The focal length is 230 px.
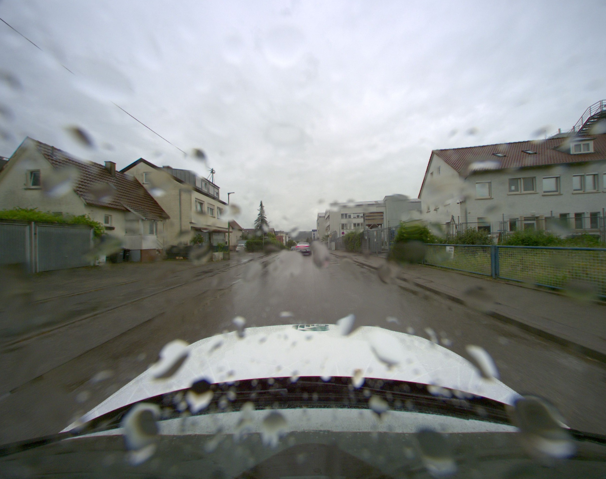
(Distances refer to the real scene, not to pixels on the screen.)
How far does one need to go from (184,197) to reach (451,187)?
83.2 feet

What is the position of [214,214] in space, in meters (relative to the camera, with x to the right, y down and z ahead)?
(-11.00, -2.79, 27.00)

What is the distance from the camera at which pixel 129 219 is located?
16333 mm

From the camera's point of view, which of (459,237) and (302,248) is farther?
(302,248)

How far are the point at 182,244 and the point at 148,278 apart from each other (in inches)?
474

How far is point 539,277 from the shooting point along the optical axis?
19.5ft

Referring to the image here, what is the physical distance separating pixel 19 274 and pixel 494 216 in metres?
30.3

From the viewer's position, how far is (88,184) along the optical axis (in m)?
14.6

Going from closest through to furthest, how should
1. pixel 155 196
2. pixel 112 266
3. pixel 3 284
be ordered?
pixel 3 284 < pixel 112 266 < pixel 155 196

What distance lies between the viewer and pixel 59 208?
1338cm

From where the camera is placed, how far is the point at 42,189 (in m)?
13.3

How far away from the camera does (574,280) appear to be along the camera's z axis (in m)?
5.16

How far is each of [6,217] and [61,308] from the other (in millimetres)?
8774

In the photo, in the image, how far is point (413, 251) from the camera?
41.4 feet

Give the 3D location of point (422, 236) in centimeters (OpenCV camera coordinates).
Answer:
(641, -9, 1258)

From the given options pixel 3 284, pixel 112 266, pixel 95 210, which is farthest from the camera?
pixel 95 210

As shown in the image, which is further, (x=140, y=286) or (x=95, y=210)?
(x=95, y=210)

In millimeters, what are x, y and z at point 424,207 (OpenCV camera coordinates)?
(15456, -3976, 29914)

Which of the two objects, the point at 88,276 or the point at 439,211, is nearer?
the point at 88,276

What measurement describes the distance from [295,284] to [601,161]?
1042 inches

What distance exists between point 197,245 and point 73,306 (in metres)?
16.5

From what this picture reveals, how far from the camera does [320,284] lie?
7.84 metres

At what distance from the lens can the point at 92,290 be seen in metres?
7.48
